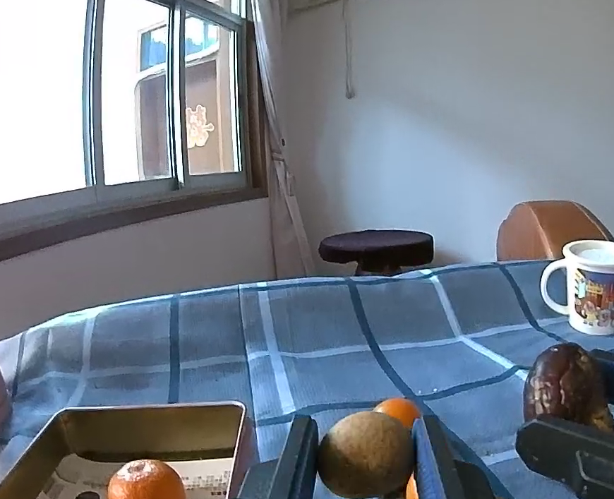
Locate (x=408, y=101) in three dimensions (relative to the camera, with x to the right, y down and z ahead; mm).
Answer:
(592, -919, 2495)

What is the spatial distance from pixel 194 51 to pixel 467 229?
1.871m

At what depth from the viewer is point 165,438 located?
0.273 m

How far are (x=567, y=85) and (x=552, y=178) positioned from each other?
592 mm

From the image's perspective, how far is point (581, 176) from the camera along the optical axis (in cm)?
218.1

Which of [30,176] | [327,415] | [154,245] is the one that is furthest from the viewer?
[154,245]

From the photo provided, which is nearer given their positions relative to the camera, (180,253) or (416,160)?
(180,253)

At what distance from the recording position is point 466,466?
0.285 ft

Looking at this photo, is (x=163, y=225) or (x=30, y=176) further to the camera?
(x=163, y=225)

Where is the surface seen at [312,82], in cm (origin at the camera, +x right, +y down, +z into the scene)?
(1.6, -108.6, 268.1)

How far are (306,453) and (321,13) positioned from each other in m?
2.953

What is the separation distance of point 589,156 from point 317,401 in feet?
8.321

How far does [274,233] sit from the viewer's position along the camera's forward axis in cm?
264.3

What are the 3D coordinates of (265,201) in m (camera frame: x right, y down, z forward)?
(-0.252, -0.288, 2.579)

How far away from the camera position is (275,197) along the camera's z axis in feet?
8.570

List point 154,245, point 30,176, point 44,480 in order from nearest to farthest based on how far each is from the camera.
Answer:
point 44,480 → point 30,176 → point 154,245

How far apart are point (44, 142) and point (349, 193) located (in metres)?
1.883

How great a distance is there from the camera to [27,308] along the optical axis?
108.9 cm

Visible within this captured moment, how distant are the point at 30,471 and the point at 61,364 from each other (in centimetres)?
22.1

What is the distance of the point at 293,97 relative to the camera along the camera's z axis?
274.6 centimetres

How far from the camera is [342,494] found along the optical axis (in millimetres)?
102

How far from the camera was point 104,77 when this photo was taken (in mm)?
1493

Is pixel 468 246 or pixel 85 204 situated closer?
pixel 85 204
